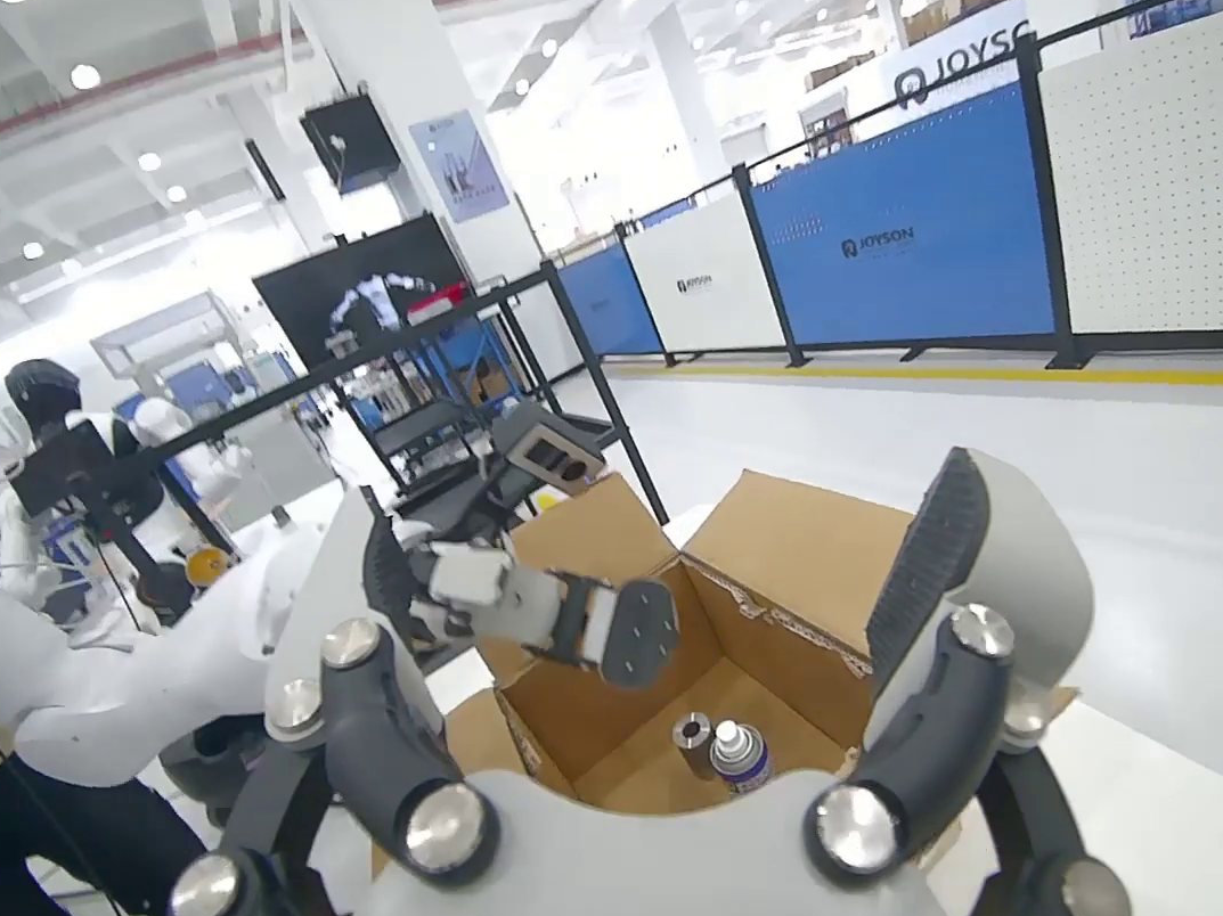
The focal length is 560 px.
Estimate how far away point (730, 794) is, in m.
0.488
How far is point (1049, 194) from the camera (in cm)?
197.2
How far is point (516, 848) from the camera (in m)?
0.057
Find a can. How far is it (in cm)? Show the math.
Pixel: (691, 732)
Edges: (689, 713), (697, 776)
Size in the image = sqrt((697 - 689)^2 + (776 - 713)^2) = 64 px
True size: about 5.5 cm
Depth = focal length * true size / size in the image = 560 * 5.5 / 64 = 48.1 cm
